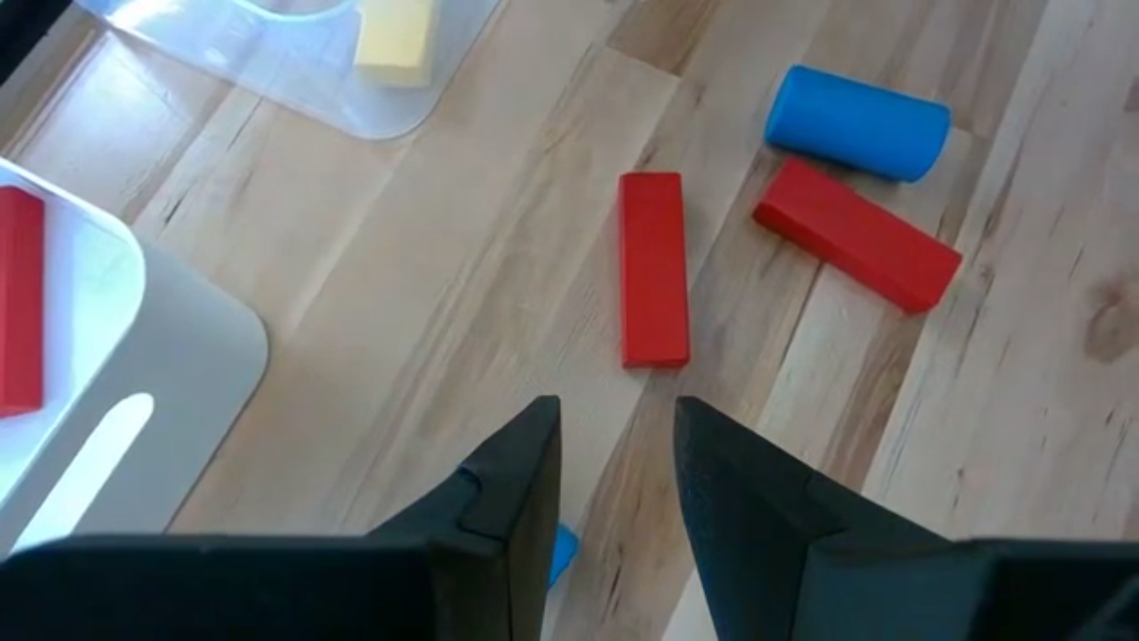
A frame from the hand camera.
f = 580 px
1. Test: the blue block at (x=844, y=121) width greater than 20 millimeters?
yep
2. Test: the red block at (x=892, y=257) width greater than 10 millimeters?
yep
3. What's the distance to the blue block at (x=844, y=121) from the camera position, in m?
0.222 meters
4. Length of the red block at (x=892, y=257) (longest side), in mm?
77 millimeters
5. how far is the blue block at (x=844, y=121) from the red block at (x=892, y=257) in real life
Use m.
0.056 meters
